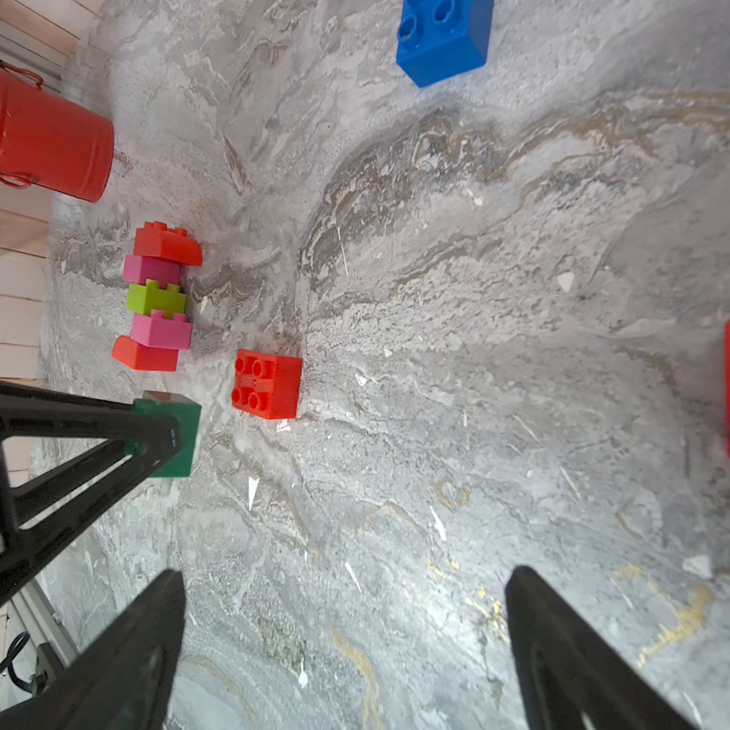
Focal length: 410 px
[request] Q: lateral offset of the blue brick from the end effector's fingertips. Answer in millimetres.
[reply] Approximately 35 mm to the right.
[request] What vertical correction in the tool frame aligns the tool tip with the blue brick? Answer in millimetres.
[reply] 123 mm up in the wrist view.
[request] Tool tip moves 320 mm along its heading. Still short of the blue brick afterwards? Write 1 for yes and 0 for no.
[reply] 0
